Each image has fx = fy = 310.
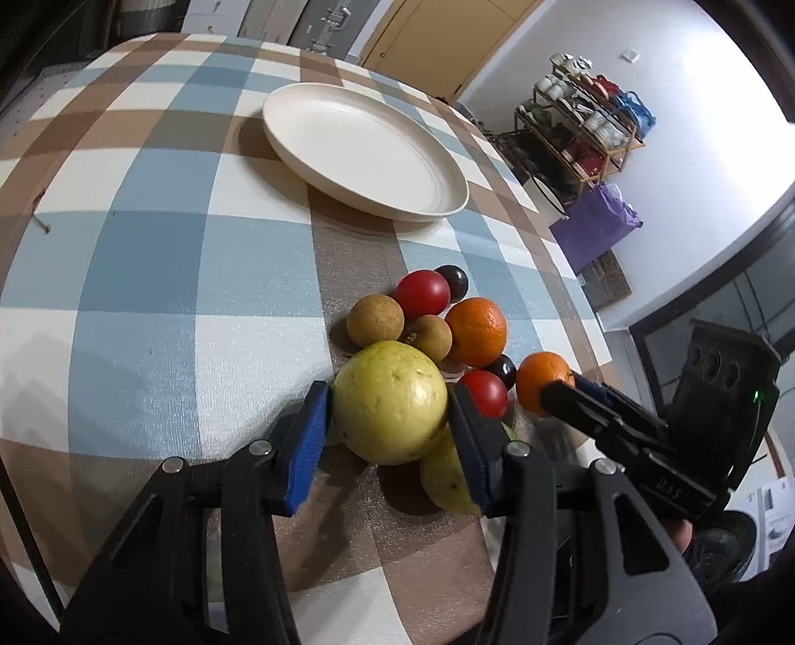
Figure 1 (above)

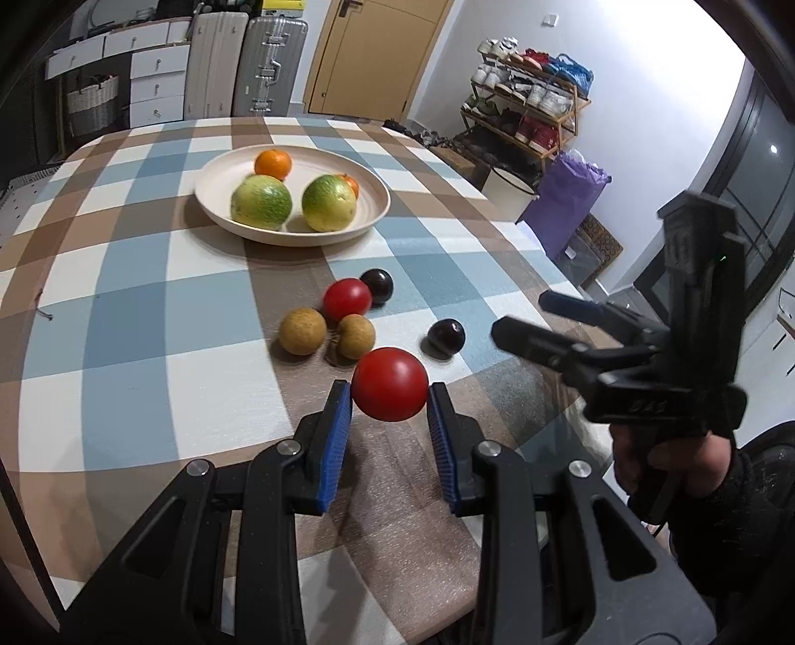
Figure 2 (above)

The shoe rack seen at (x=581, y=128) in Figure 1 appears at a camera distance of 110cm.
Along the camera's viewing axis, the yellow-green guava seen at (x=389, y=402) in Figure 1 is 10cm out.
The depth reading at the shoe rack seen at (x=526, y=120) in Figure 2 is 123cm.
